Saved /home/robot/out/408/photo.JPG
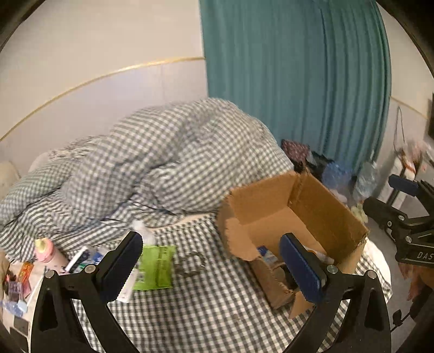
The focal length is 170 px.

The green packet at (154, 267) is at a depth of 37cm.
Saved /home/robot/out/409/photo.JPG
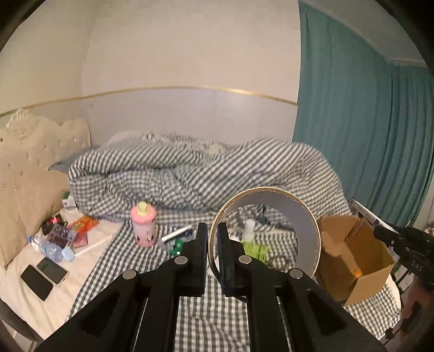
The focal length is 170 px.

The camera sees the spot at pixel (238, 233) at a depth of 63cm.
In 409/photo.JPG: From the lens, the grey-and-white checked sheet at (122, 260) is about 44cm away.
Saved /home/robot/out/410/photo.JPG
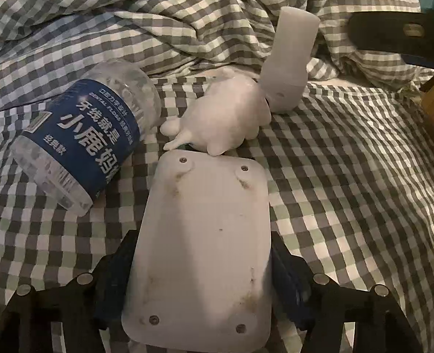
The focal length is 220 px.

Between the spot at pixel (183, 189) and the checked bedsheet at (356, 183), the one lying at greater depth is the checked bedsheet at (356, 183).
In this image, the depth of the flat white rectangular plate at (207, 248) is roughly 10cm.
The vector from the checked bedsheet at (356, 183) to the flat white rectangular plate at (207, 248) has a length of 14cm.
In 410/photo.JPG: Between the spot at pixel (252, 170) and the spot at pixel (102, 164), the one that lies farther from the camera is the spot at pixel (252, 170).
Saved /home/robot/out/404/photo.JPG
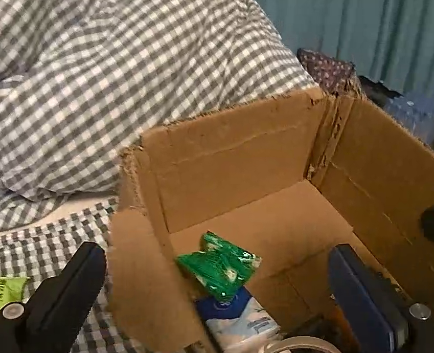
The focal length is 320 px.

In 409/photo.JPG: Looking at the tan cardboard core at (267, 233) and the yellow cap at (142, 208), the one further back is the tan cardboard core.
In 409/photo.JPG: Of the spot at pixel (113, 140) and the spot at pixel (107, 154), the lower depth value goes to the spot at pixel (107, 154).
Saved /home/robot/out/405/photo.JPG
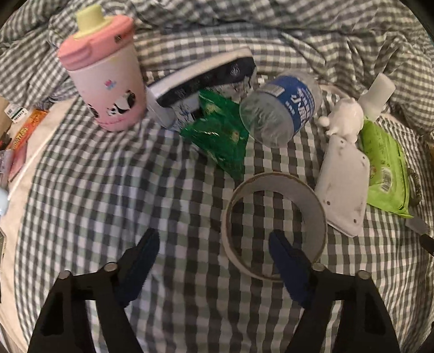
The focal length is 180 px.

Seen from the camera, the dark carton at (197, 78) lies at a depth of 14cm.
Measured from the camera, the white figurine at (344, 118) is 17cm away.
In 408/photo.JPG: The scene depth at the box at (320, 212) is 39cm.
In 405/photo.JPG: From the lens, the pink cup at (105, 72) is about 12cm away.
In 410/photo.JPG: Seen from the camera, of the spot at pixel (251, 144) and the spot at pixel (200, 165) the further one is the spot at pixel (251, 144).
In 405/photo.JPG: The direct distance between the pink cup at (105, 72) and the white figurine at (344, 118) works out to 27cm.
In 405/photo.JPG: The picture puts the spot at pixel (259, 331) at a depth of 10cm.
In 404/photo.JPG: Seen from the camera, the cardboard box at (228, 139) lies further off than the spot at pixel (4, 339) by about 25cm.
